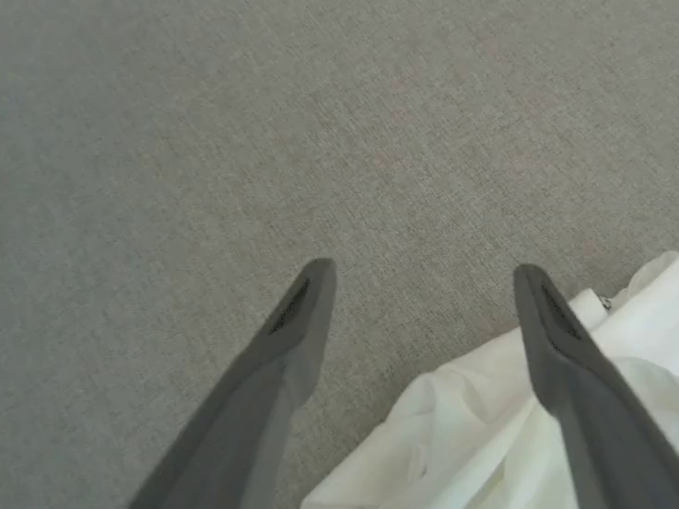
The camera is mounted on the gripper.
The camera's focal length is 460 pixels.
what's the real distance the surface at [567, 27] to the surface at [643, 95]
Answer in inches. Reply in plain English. Going straight from the surface at [567, 27] to the surface at [643, 95] covers 2.2 inches.
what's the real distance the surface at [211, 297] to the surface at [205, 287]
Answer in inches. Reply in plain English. Going straight from the surface at [211, 297] to the surface at [205, 287] covers 0.2 inches.
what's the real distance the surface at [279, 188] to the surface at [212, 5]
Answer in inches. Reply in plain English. Going straight from the surface at [279, 188] to the surface at [212, 5] covers 4.8 inches.
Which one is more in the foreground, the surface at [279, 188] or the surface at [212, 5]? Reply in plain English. In this photo, of the surface at [279, 188] and the surface at [212, 5], the one closer to the camera is the surface at [279, 188].
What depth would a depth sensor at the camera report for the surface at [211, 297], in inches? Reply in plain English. Looking through the camera, the surface at [211, 297] is about 7.6 inches away.
